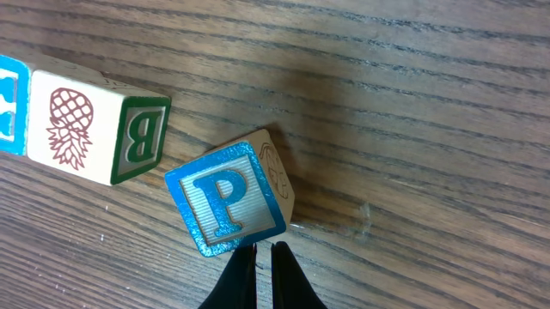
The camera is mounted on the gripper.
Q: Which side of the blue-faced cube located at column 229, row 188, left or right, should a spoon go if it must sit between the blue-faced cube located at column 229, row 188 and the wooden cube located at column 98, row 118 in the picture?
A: left
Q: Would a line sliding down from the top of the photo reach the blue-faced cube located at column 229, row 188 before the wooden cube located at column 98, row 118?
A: no
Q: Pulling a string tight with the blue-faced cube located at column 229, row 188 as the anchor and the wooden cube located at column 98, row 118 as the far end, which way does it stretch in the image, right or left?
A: left
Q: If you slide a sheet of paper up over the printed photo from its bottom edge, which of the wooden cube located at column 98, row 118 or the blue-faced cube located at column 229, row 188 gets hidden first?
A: the blue-faced cube
